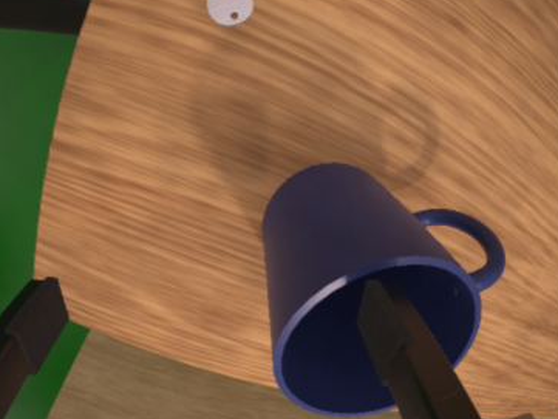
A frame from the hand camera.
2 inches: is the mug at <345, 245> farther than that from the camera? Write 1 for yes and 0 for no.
1

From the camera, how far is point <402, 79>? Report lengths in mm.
Roughly 189 millimeters.

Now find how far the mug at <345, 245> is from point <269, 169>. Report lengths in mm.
Roughly 96 millimeters.

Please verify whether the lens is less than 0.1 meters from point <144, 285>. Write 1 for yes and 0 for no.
0

